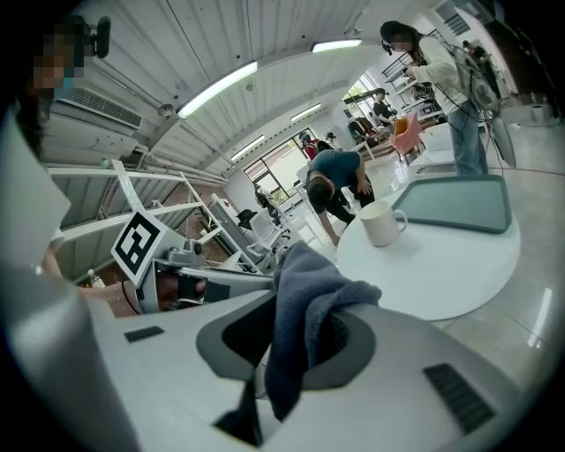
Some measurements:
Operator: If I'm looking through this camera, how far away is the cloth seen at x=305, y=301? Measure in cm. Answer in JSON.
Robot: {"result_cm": 7.5}
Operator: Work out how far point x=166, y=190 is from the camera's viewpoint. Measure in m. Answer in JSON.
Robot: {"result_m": 1.329}
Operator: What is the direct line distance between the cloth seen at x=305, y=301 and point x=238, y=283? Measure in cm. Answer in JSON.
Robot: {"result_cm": 7.0}
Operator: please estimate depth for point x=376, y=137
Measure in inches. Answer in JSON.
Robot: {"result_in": 152.2}
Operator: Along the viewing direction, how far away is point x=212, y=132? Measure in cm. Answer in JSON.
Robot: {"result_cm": 226.9}
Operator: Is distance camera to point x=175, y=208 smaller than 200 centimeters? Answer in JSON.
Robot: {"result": true}
